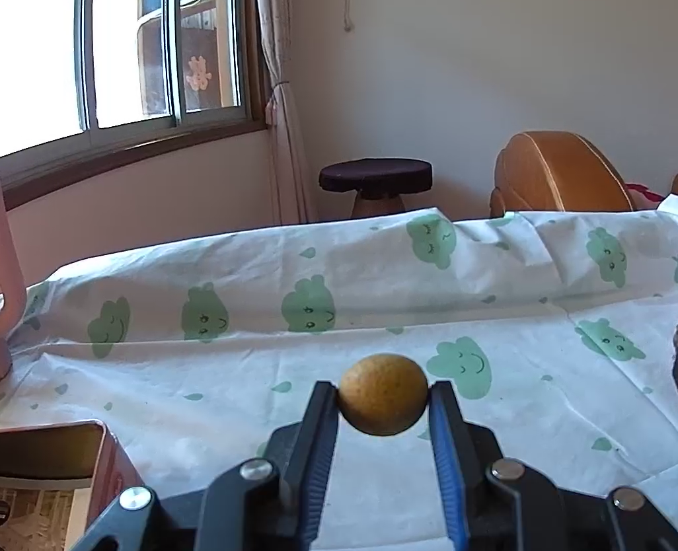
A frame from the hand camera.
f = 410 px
Work out how far the spot at pixel x=412, y=30 is from the camera's viewpoint.
roughly 206 cm
Work out how far the spot at pixel x=642, y=421 is from the camera's viewpoint.
roughly 18 cm
Work out how far the spot at pixel x=523, y=14 is from the camera's viewpoint.
roughly 183 cm
Work out how far the spot at pixel x=351, y=65 is from the camera's viewpoint.
roughly 223 cm
Work out how far the spot at pixel x=594, y=82 is from the camera's viewpoint.
roughly 186 cm
